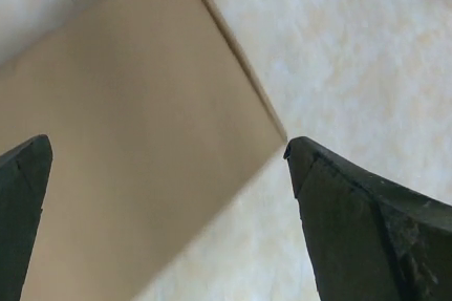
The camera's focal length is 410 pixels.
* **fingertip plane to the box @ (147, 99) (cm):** 9.9
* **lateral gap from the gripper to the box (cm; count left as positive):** 1.9
